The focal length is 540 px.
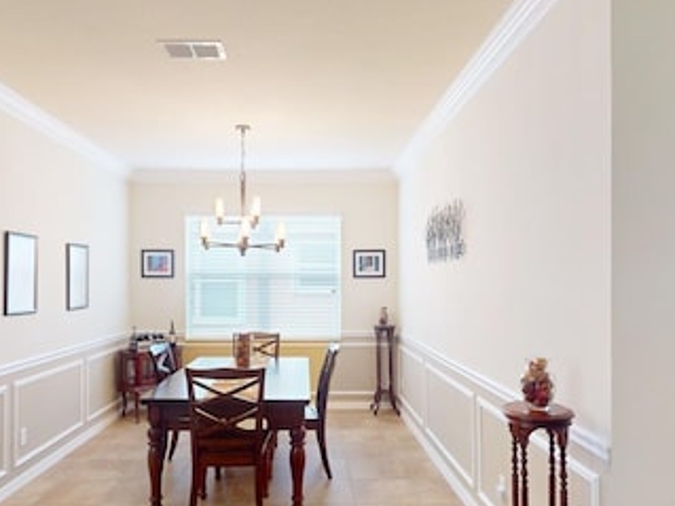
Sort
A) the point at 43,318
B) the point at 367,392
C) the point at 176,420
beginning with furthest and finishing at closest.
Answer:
the point at 367,392 → the point at 43,318 → the point at 176,420

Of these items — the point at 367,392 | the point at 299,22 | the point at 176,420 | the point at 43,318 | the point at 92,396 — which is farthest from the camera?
the point at 367,392

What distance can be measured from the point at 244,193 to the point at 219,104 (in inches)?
83.6

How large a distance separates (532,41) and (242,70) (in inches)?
62.6

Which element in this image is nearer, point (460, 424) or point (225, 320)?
point (460, 424)

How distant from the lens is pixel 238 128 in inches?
174

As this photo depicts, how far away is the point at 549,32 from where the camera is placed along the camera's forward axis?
2.36 metres

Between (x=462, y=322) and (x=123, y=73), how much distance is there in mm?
2597

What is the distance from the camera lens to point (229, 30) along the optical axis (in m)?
2.71

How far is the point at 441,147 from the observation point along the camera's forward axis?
13.8ft

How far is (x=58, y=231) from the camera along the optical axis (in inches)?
173

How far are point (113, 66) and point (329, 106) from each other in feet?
4.84

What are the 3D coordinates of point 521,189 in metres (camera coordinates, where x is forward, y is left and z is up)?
(2.64, -0.86, 0.29)

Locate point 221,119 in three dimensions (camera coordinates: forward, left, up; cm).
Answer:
(419, 91, 101)

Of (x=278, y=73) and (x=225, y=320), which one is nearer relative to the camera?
(x=278, y=73)

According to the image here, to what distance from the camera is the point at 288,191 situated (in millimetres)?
6303

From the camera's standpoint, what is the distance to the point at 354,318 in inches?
246

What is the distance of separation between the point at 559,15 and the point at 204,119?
8.87ft

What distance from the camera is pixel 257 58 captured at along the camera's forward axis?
3041mm

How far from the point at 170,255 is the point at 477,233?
399 cm

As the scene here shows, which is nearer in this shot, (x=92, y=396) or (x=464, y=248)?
(x=464, y=248)

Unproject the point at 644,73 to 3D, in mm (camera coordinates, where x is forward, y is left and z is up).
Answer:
(1800, -961, 562)

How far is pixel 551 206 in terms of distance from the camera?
2.31 m
